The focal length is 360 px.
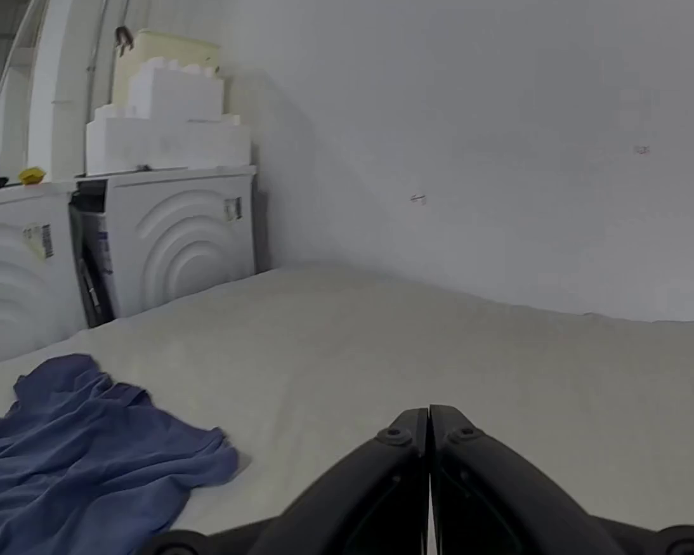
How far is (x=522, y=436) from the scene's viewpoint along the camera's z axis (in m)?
0.408

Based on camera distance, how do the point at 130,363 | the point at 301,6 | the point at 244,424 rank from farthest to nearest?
the point at 301,6 → the point at 130,363 → the point at 244,424

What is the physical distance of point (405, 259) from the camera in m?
1.117

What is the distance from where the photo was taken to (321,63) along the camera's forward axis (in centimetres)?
111.6

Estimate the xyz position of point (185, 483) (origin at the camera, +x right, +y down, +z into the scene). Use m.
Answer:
(-0.194, 0.228, 0.350)

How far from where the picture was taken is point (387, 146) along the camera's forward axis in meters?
1.061

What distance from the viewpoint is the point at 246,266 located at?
4.195 ft

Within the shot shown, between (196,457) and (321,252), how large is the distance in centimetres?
95.6

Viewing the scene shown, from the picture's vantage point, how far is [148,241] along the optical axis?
0.922 metres

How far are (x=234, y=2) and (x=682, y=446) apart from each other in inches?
78.91

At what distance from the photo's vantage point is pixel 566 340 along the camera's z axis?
2.164 ft

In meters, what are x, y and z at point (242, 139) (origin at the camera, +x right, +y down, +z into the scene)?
(-0.398, -0.485, 1.237)

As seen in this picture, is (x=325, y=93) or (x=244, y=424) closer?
(x=244, y=424)

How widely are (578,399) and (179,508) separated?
0.563 metres

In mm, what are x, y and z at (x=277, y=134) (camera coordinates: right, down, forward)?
(-278, -523, 1279)

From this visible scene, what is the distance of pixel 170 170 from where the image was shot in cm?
94.9

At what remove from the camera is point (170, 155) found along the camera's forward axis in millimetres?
986

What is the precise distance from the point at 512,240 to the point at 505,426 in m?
0.635

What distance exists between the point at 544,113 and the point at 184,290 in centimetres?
115.3

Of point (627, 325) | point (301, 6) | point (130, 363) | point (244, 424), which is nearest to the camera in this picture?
point (244, 424)

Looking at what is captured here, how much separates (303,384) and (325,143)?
87.5cm

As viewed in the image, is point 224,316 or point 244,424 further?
point 224,316
